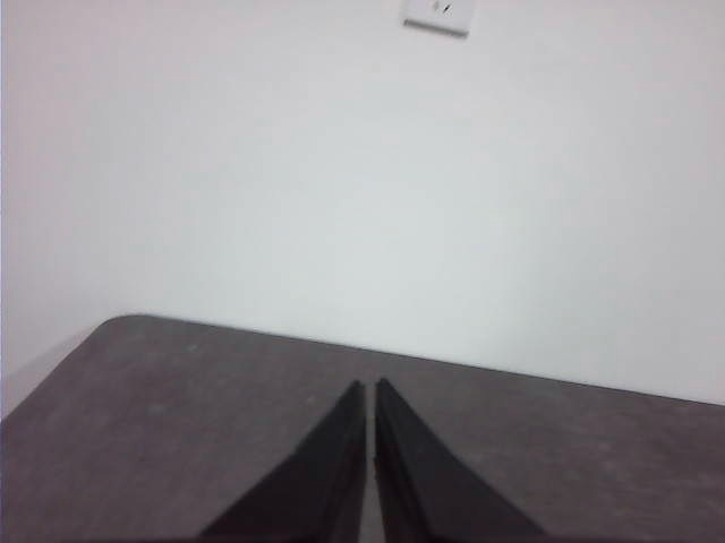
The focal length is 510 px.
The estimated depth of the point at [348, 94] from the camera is 69 centimetres.
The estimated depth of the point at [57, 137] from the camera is 69 centimetres.
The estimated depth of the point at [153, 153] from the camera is 70 centimetres.
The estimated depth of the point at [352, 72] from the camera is 68 centimetres.
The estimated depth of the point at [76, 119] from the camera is 69 centimetres.
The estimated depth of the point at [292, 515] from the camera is 7 centimetres.
